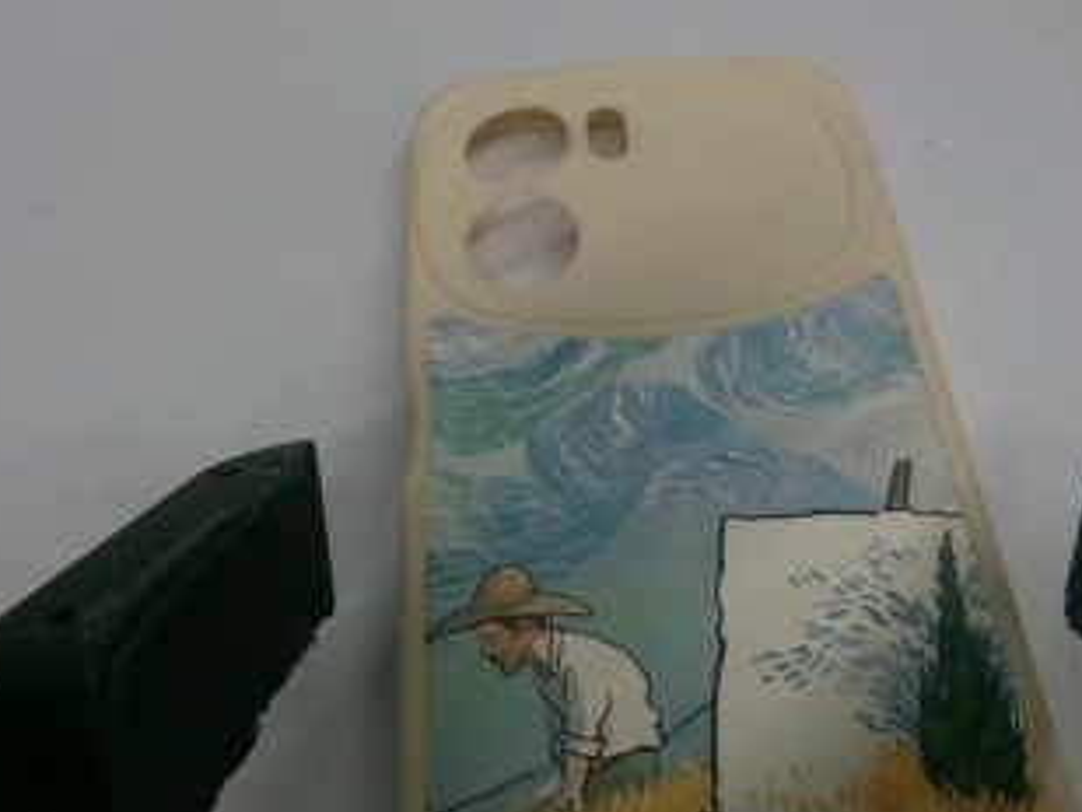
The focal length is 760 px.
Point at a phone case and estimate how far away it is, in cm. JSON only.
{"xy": [716, 656], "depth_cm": 9.9}
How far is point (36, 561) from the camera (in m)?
0.117
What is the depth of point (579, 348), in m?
0.121
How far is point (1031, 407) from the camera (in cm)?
12.7
